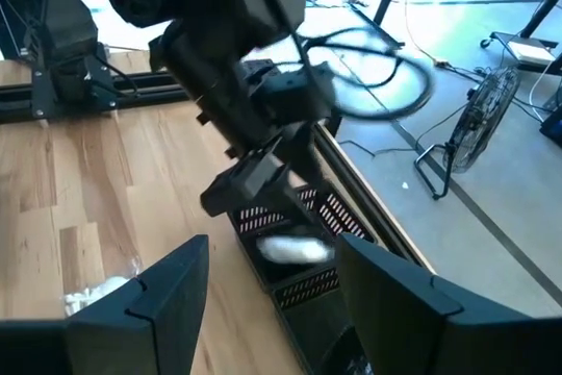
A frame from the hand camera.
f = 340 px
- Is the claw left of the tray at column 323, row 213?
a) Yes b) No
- a
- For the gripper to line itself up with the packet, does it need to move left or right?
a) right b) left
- a
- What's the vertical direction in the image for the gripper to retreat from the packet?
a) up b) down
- a
